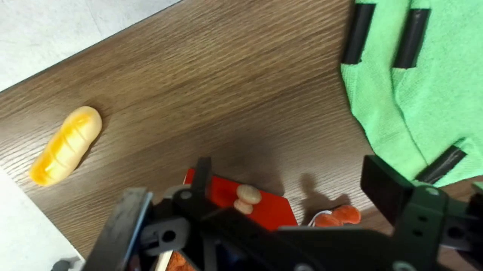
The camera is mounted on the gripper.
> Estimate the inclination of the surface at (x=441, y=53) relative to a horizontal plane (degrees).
~2 degrees.
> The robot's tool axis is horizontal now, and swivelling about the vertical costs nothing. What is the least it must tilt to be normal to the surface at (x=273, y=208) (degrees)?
~0 degrees.
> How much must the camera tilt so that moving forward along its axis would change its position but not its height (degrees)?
~67 degrees.
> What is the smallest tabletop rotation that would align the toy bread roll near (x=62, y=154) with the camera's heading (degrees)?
~42 degrees.
